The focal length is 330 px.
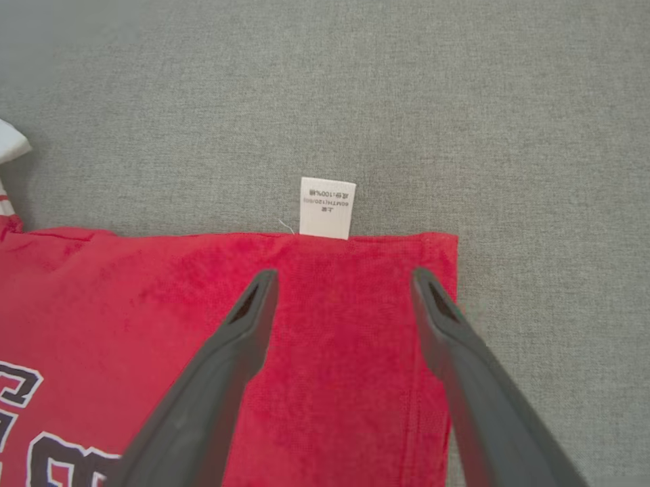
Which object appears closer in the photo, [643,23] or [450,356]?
[450,356]

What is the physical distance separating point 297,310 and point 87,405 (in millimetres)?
124

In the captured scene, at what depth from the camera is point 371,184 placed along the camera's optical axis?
0.181 meters

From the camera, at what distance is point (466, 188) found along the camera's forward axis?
17.1 cm

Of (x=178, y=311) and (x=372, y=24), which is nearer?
(x=178, y=311)

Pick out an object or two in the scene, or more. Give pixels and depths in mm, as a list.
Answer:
- care label (326,207): 160 mm

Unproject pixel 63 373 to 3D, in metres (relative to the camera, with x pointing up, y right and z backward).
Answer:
(-0.070, -0.141, -0.188)

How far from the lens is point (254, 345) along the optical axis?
8.4 cm

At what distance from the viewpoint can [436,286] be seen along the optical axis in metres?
0.094

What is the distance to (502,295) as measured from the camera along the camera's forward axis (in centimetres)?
15.7

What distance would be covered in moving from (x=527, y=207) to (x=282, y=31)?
0.628ft

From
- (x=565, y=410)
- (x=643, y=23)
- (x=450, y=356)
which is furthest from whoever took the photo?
(x=643, y=23)

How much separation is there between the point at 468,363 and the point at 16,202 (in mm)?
282

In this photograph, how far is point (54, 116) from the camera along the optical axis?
23.8cm

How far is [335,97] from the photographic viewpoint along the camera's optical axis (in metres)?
0.199

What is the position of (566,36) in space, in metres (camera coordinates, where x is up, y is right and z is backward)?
(0.127, 0.148, -0.186)

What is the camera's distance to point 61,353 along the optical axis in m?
0.189

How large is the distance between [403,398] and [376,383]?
14 mm
